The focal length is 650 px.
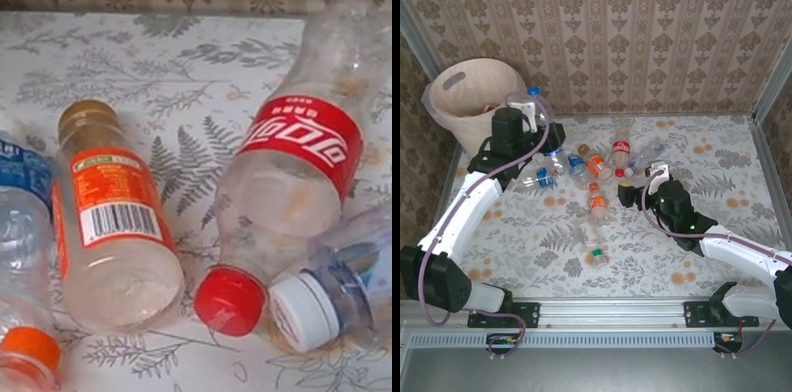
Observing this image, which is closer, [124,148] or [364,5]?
[124,148]

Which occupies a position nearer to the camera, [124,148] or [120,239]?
[120,239]

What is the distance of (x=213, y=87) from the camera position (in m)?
0.466

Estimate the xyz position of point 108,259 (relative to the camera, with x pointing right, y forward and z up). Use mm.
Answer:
(-40, 284, -28)

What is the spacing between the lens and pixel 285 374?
304 millimetres

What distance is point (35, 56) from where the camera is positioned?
0.534 metres

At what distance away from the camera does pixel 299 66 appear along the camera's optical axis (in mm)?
378

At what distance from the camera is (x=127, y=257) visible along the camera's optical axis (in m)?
0.288

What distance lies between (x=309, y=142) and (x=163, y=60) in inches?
8.28

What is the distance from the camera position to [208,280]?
29.4cm

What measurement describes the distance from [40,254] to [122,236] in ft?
0.206

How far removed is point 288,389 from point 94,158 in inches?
5.89

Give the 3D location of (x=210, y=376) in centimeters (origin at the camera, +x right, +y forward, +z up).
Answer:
(0.6, 30.7, -8.5)

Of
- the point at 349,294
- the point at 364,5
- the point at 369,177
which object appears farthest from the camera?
the point at 364,5

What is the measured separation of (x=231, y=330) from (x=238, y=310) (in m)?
0.014

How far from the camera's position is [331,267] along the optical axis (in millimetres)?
291

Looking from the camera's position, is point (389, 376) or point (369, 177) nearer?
point (389, 376)

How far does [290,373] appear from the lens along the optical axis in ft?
0.998

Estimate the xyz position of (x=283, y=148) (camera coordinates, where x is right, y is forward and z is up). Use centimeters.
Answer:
(4.2, 32.1, 2.3)

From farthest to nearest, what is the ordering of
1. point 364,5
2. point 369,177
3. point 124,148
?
point 364,5
point 369,177
point 124,148

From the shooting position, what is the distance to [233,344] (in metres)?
0.318

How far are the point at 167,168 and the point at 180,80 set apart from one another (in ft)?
0.317
